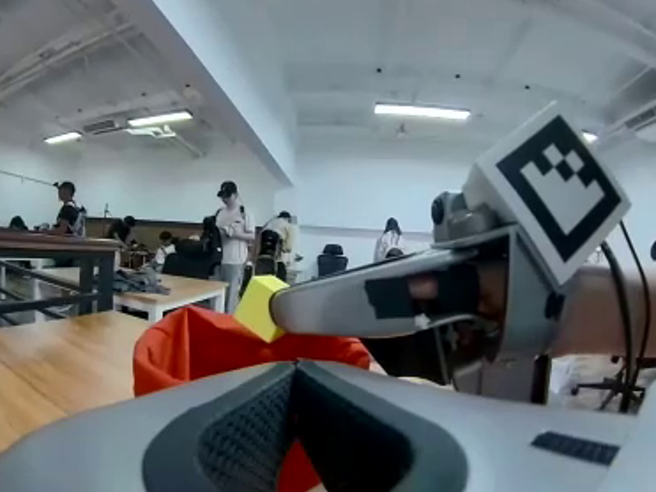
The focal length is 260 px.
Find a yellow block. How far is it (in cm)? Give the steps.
Location: (257, 303)
Opposite edges: (258, 334), (262, 274)
Size in pixels = √((262 − 258)² + (334 − 274)²) = 60 px
True size ≈ 3.7 cm
Distance from the camera = focal length × true size / size in pixels = 260 × 3.7 / 60 = 16.0 cm
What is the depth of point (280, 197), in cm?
447.7
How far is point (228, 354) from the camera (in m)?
0.26
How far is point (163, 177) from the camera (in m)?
4.68
